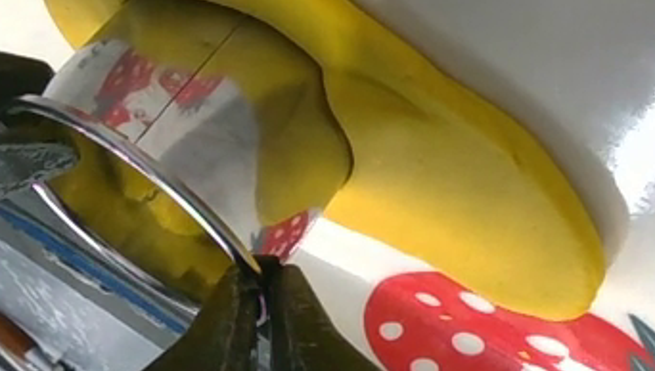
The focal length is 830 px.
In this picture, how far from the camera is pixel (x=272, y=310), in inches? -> roughly 4.6 inches
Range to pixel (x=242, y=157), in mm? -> roughly 136 millimeters
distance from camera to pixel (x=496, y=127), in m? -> roughly 0.123 meters
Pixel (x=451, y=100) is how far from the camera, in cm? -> roughly 12.3 centimeters
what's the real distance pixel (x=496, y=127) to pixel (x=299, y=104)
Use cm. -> roughly 3.4 centimeters
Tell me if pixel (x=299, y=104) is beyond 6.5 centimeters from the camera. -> yes
